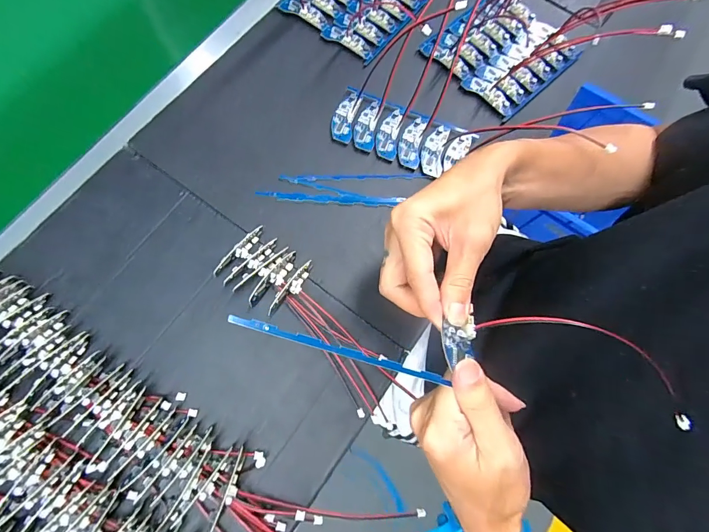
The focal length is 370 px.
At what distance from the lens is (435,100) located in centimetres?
45.1

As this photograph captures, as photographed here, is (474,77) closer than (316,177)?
No

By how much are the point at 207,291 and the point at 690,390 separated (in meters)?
0.369

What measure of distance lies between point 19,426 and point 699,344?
0.503 m

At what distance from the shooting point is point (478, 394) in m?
0.226

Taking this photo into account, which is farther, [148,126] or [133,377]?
[148,126]

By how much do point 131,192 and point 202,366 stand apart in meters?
0.193

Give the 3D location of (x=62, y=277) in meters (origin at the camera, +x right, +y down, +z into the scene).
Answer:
(-0.279, 0.010, 0.345)

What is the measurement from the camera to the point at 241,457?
0.316 meters

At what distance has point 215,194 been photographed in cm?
37.6

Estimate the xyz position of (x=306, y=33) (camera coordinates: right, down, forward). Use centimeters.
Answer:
(-5.9, -28.3, 43.9)

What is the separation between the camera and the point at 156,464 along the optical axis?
290mm

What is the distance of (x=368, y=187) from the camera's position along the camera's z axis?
39.5 centimetres

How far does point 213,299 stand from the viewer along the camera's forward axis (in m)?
0.351

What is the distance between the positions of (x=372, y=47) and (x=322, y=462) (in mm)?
449

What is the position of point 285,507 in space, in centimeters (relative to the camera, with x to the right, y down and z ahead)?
(-5.7, 19.8, 31.3)

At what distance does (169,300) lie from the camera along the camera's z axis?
13.88 inches

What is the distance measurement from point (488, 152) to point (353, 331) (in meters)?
0.195

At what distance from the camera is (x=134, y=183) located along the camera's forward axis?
37.3 cm

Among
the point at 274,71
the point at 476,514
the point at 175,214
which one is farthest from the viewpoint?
the point at 274,71

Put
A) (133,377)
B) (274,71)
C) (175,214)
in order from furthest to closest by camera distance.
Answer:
(274,71) → (175,214) → (133,377)

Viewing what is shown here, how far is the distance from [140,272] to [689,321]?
0.441 m
